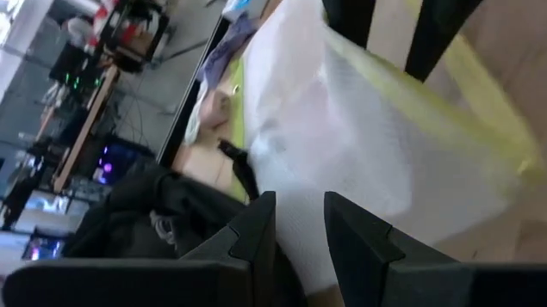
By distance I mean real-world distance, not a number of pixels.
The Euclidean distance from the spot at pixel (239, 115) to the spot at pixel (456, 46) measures 0.24 m.
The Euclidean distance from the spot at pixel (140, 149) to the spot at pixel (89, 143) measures 0.49 m.
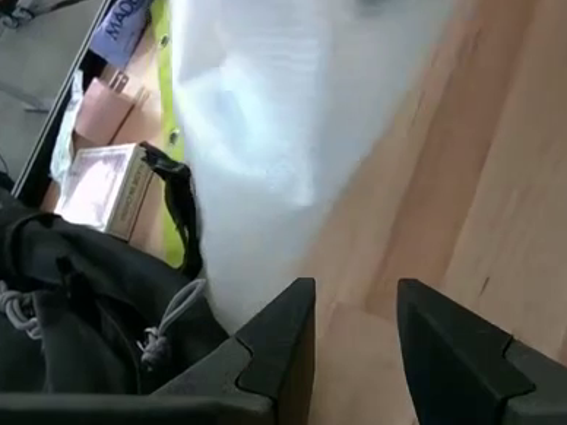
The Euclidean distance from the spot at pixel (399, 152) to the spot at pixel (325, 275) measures 0.06 m.
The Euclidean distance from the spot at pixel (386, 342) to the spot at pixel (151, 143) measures 0.25 m.
